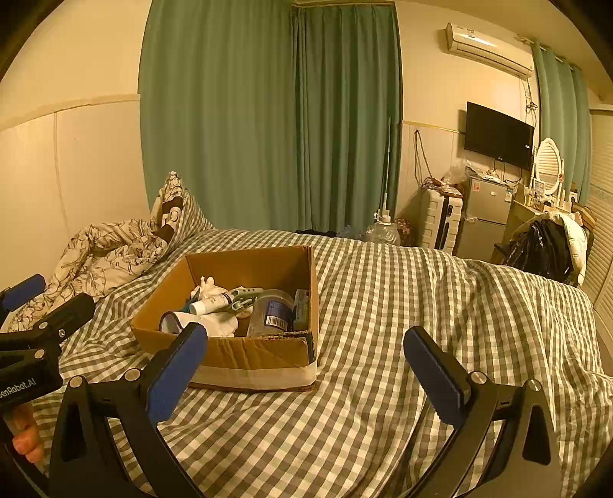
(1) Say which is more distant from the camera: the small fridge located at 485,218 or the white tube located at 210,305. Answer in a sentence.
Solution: In this photo, of the small fridge located at 485,218 and the white tube located at 210,305, the more distant one is the small fridge.
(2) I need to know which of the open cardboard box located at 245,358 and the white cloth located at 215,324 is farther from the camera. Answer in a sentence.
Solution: Of the open cardboard box located at 245,358 and the white cloth located at 215,324, the camera is farther from the white cloth.
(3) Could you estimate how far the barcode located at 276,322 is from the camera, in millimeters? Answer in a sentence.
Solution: The distance from the camera to the barcode located at 276,322 is 288 mm.
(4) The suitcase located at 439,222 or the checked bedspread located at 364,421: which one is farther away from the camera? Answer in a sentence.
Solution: Given the suitcase located at 439,222 and the checked bedspread located at 364,421, the farther one from the lens is the suitcase.
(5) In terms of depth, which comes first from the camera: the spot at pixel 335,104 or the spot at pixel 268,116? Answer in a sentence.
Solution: Between the spot at pixel 268,116 and the spot at pixel 335,104, the nearer to the camera turns out to be the spot at pixel 268,116.
